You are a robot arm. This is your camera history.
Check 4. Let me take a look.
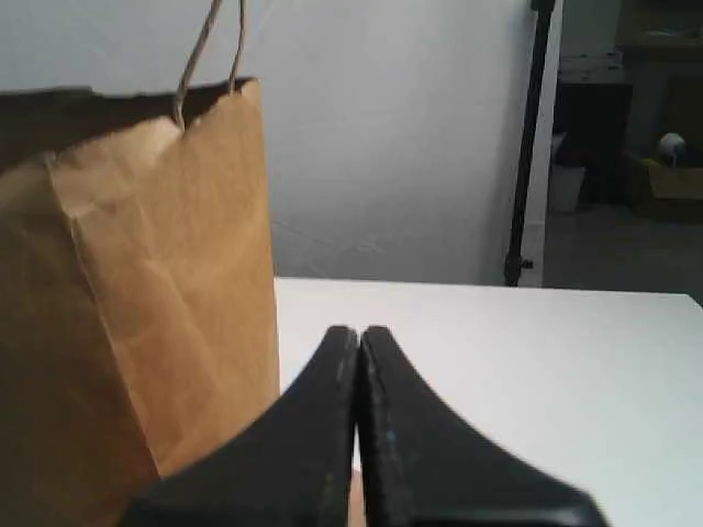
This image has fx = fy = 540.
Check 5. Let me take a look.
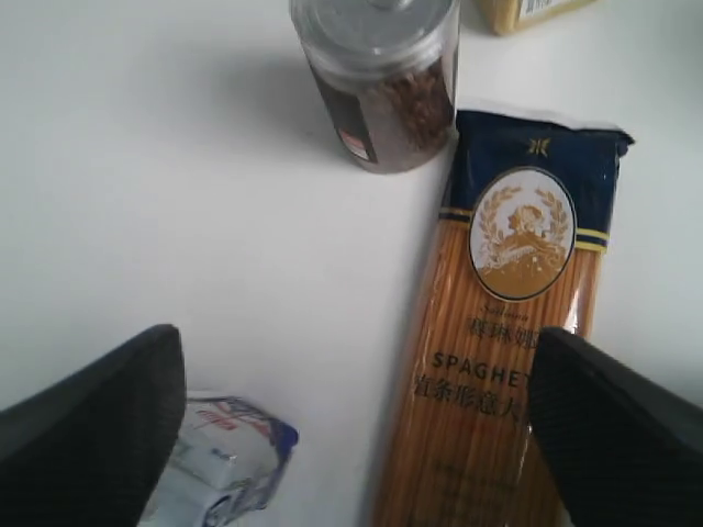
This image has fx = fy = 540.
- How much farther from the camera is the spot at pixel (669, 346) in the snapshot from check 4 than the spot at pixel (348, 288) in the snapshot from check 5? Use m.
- 0.262 m.
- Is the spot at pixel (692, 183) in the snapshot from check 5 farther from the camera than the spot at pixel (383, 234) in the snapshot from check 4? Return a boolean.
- False
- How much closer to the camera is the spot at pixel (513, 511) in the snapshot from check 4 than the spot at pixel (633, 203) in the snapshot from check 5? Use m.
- 0.245 m.
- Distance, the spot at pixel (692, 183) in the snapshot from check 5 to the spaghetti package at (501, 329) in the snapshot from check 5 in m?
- 0.136 m.
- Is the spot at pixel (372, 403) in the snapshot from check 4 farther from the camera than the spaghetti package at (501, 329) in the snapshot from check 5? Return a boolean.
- False
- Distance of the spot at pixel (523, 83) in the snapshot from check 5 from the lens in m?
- 0.325 m.
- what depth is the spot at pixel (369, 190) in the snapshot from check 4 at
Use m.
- 0.945 m.
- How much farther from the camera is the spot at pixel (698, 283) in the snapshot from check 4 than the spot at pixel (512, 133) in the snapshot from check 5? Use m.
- 2.075 m.
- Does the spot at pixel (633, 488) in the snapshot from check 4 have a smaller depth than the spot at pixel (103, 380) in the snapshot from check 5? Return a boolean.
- False
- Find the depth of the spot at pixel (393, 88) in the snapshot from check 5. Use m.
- 0.224 m.
